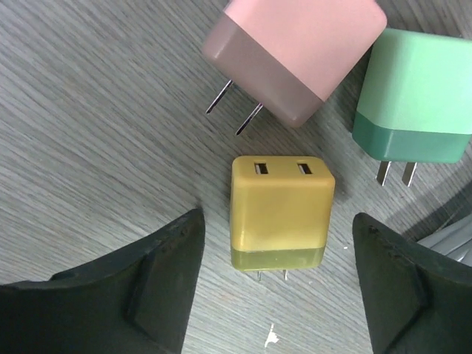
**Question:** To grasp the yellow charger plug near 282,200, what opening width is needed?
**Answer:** 4.0 cm

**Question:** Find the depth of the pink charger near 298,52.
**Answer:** 9.5 cm

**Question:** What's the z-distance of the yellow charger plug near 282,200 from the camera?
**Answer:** 12.2 cm

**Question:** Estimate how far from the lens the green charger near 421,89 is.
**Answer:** 10.8 cm

